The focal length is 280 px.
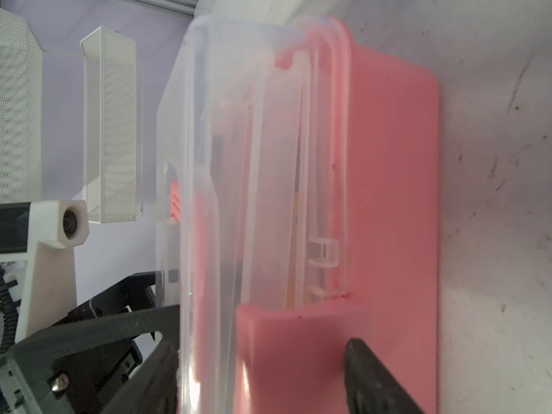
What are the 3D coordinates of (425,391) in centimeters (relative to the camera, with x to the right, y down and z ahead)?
(7.5, 8.7, 15.2)

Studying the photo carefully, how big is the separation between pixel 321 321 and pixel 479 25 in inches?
5.66

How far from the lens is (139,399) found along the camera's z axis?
6.8 centimetres

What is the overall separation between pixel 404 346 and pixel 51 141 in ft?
2.30

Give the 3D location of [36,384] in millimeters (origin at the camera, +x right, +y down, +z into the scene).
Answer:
(-116, 80, 133)

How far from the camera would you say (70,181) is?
1.912 feet

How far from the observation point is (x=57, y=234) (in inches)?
6.97

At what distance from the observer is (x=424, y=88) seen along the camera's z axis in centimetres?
14.3

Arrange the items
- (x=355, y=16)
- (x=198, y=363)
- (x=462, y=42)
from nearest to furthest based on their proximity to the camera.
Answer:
(x=198, y=363)
(x=462, y=42)
(x=355, y=16)

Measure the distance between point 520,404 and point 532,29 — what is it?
5.63 inches

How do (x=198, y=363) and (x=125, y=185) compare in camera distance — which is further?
(x=125, y=185)

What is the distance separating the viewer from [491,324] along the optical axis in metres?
0.14

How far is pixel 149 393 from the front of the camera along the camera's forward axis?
7.1cm

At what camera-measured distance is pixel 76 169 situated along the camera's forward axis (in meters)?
0.59

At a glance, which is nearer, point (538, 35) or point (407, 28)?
point (538, 35)

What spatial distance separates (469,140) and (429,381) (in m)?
0.11

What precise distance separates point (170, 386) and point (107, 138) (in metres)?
0.52

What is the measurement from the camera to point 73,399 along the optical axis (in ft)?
0.47

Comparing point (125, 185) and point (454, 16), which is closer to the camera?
point (454, 16)

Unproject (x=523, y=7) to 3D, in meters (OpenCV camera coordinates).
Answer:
(0.101, -0.077, 0.121)

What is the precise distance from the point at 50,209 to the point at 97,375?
0.332 feet

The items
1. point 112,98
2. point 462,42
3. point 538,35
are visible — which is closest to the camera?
point 538,35

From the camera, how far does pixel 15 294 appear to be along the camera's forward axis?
177mm
